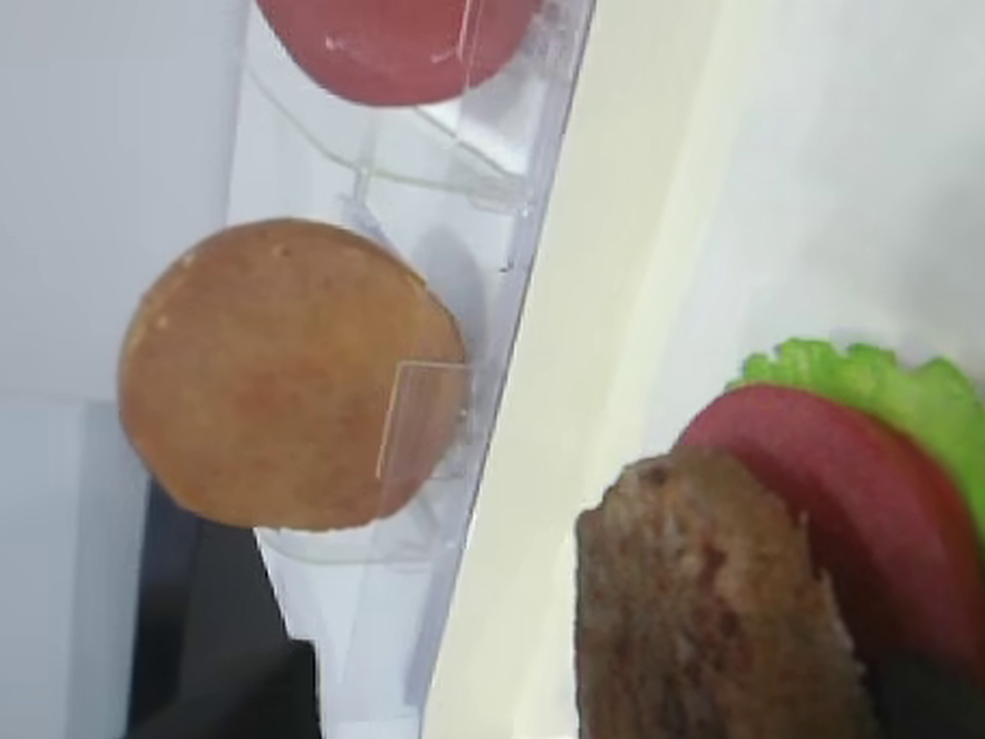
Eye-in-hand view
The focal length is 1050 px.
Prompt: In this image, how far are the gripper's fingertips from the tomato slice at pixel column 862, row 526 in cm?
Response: 4.1 centimetres in a straight line.

